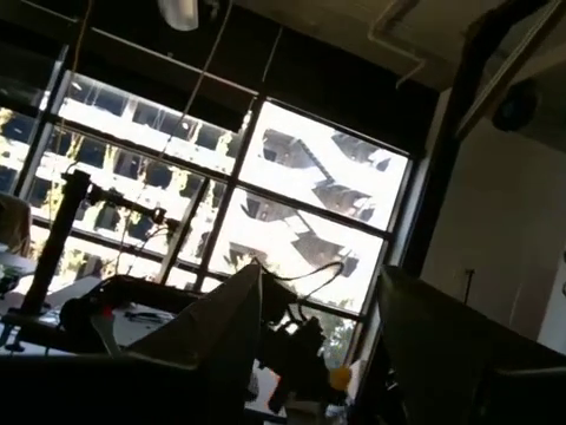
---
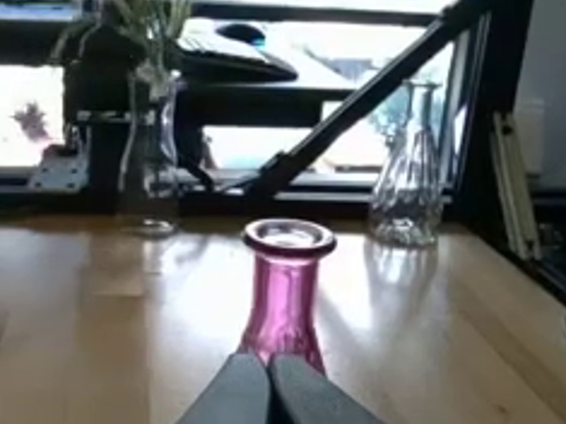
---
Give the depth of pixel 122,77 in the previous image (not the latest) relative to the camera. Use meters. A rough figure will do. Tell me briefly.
3.2 m, roughly.

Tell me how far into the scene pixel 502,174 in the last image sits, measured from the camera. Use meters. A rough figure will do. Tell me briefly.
I'd say 0.8 m.

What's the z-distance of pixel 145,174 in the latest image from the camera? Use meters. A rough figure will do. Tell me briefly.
Approximately 0.7 m.

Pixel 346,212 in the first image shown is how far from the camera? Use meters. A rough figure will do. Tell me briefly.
Roughly 3.7 m from the viewpoint.

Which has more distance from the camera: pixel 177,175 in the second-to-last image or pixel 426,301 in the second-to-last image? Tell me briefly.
I'd go with pixel 177,175 in the second-to-last image.

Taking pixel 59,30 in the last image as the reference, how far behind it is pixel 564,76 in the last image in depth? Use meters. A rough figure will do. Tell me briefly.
2.6 m.

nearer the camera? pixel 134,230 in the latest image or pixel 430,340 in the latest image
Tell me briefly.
Pixel 430,340 in the latest image is closer.

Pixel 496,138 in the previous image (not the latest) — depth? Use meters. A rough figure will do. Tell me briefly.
It's roughly 3.4 m from the lens.

